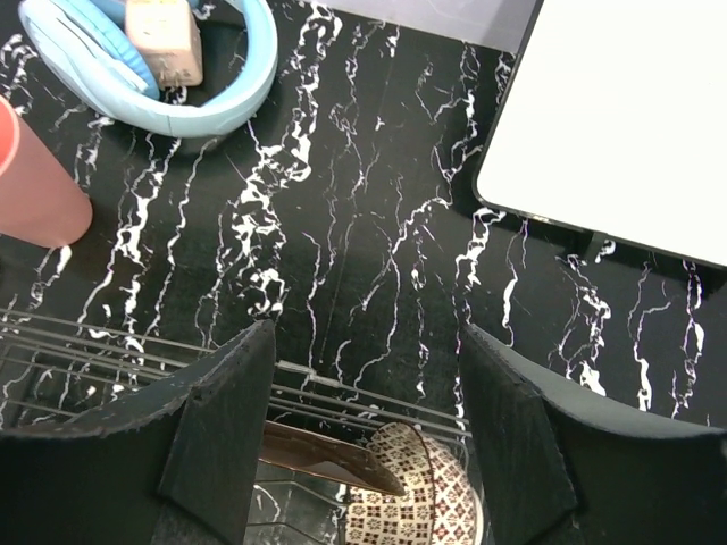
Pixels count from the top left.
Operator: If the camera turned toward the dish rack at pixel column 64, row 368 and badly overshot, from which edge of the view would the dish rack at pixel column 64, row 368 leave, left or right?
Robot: right
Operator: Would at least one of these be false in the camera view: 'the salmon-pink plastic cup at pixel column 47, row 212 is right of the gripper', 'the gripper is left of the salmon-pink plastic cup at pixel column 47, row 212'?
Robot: yes
